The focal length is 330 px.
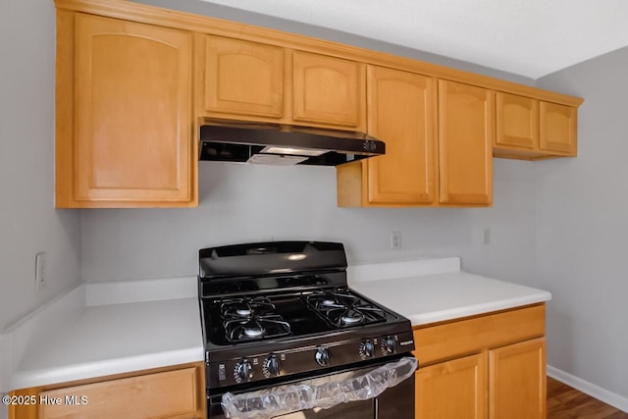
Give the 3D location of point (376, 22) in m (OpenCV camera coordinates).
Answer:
(0.37, -1.11, 1.93)

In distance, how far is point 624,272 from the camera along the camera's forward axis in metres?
2.22

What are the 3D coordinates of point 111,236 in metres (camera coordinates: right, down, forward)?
(-0.98, 0.13, 1.59)

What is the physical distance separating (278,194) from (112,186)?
838 mm

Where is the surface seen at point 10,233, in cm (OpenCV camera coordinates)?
(-88, 7, 95)

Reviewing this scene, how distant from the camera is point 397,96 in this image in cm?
179

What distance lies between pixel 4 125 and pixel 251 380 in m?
1.06

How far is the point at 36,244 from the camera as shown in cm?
111

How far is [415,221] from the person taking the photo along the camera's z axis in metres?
2.28

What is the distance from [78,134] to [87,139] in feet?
0.11

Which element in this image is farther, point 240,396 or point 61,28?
point 61,28

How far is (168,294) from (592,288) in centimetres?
289

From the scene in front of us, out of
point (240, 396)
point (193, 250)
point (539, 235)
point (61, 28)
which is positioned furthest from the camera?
point (539, 235)

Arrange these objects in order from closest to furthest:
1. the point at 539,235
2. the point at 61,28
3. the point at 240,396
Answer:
the point at 240,396, the point at 61,28, the point at 539,235

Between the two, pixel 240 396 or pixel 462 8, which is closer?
pixel 240 396

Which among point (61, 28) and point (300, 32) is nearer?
point (61, 28)

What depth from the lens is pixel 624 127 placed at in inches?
87.7

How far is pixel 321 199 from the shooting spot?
200 centimetres

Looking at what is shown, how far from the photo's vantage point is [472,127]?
6.53 feet

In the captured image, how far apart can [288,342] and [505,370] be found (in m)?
1.23

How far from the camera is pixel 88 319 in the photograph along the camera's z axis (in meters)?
1.38

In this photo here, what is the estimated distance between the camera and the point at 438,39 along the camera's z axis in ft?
7.02

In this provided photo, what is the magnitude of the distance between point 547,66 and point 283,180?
2297 mm
